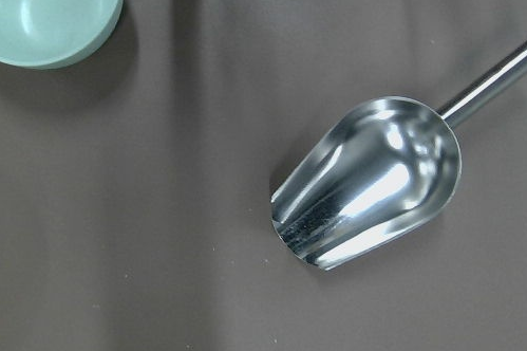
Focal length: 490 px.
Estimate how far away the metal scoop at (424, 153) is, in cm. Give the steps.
Real size ≈ 8.6 cm
Endpoints: (393, 96), (450, 199)
Size in the image = sqrt((450 - 393)^2 + (199 - 96)^2) = 118 px
Distance = focal length * real size / size in the image = 490 * 8.6 / 118 = 35.7 cm
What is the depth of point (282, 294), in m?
0.391
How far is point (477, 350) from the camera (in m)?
0.380
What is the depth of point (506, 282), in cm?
38.4
